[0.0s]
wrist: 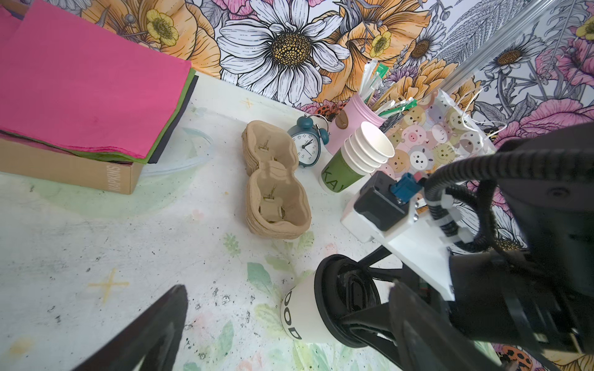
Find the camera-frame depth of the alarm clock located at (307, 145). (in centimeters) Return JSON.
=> {"result_cm": 47.1}
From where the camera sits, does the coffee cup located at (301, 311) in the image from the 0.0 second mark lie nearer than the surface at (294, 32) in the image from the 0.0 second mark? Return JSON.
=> {"result": true}
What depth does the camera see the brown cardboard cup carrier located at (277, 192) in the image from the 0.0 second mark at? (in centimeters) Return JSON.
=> {"result_cm": 36.6}
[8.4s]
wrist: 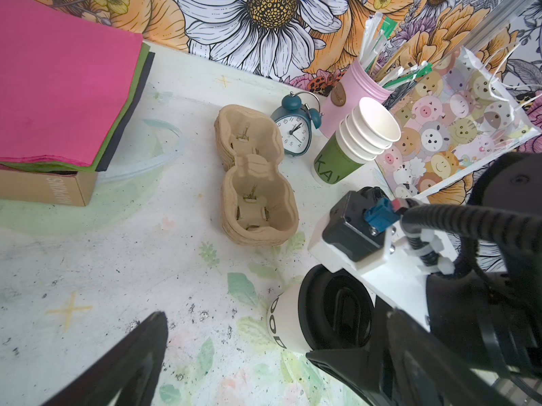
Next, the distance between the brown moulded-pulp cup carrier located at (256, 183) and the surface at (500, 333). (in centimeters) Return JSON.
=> {"result_cm": 27.2}
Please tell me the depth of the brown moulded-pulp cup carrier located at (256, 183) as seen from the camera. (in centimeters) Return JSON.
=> {"result_cm": 33.1}
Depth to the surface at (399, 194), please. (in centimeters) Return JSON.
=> {"result_cm": 56.5}
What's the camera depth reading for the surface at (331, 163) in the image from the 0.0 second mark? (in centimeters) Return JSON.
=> {"result_cm": 47.8}
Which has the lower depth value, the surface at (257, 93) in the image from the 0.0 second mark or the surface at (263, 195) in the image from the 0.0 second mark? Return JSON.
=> {"result": "surface at (263, 195) in the image from the 0.0 second mark"}
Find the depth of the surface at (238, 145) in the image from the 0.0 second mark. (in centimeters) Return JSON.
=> {"result_cm": 43.0}
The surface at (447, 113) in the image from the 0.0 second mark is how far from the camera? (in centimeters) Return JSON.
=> {"result_cm": 50.8}
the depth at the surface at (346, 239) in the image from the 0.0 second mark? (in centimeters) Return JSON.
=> {"result_cm": 45.3}
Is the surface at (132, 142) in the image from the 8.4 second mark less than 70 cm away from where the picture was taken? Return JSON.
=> {"result": true}
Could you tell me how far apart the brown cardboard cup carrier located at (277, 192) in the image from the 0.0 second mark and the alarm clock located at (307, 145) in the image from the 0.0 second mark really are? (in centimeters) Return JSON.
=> {"result_cm": 15.3}
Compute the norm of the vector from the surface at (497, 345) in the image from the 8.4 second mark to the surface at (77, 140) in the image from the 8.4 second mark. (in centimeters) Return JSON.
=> {"result_cm": 36.1}
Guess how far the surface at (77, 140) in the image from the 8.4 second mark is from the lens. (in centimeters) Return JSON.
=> {"result_cm": 23.1}
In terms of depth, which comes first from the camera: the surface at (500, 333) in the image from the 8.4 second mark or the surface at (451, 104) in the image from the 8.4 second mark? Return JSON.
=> {"result": "surface at (500, 333) in the image from the 8.4 second mark"}
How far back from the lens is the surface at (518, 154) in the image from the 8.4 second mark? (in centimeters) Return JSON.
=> {"result_cm": 10.6}
